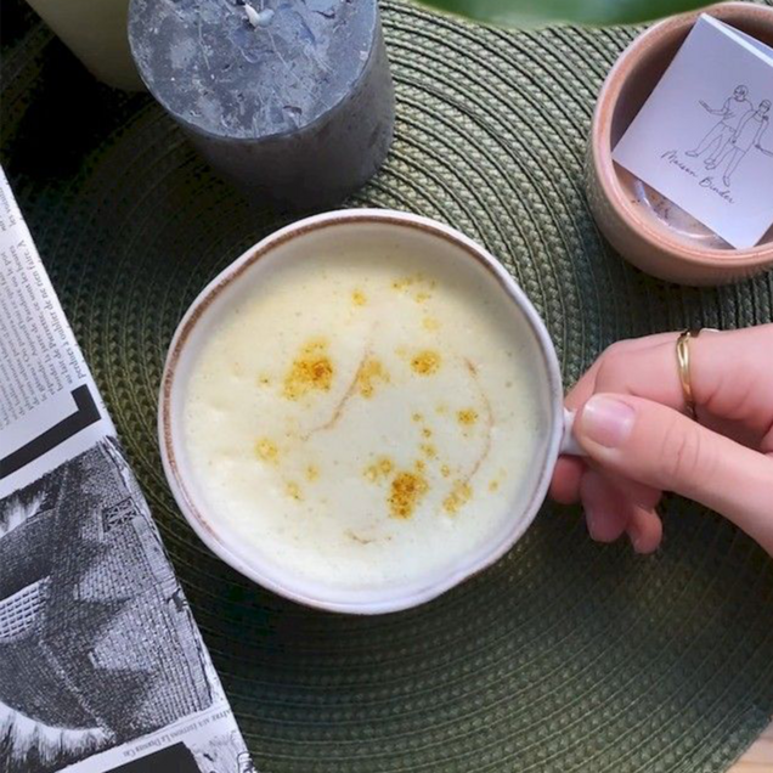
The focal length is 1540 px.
**Which one is more in the foreground, the white ceramic mug or the spot at column 478, row 118?**
white ceramic mug

**what depth is the milk foam at
In centimeters, please. Leave out the unit.**
34.9

**How far back from the lens is the mug rim? In centimeters, please. Leave out the unit.**
34.1

